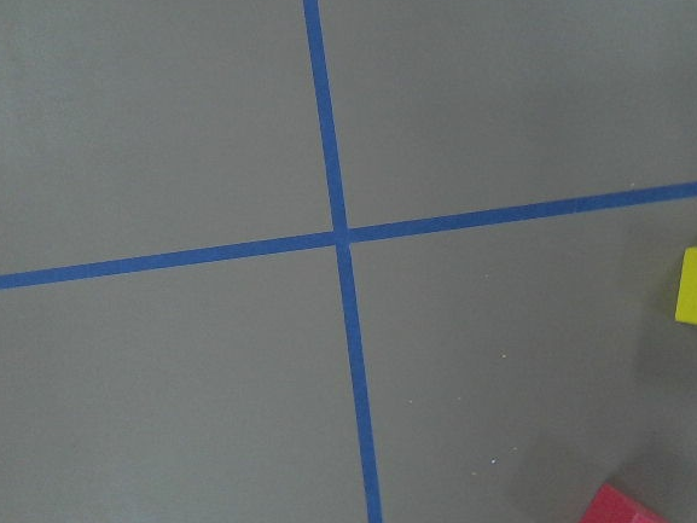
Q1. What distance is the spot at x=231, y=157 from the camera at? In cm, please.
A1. about 38.9 cm

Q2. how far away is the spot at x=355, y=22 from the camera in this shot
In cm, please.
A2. about 38.8 cm

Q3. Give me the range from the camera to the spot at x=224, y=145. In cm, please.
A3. about 38.9 cm

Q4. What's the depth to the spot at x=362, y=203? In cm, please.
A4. about 38.7 cm

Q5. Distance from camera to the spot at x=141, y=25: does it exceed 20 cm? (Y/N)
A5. Y

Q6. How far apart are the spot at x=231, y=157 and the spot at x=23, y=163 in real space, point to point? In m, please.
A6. about 0.149 m

